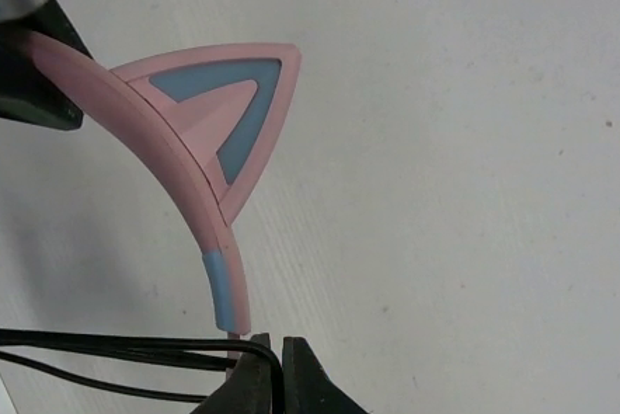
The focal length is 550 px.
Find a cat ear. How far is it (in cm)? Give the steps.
Pixel: (222, 94)
Opposite edges: (181, 139), (297, 51)
Apparent span = √((297 - 181)² + (139 - 51)²) = 146 px
True span ≈ 4.0 cm
Distance from the camera = focal length × true span / apparent span = 550 × 4.0 / 146 = 15.1 cm
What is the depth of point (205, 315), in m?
0.391
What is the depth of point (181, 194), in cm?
15.1
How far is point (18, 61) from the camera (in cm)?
14.1
